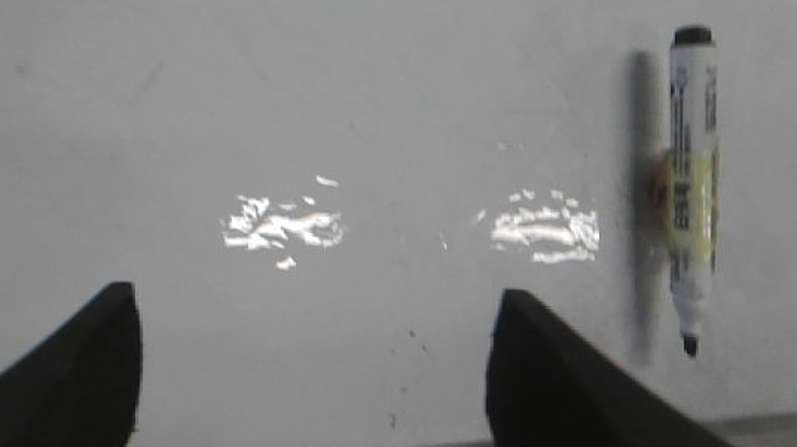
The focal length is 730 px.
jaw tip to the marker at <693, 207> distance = 215 mm
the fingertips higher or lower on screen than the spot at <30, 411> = higher
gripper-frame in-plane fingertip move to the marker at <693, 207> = 143 mm right, 54 mm down
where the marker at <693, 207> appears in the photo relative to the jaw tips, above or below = above
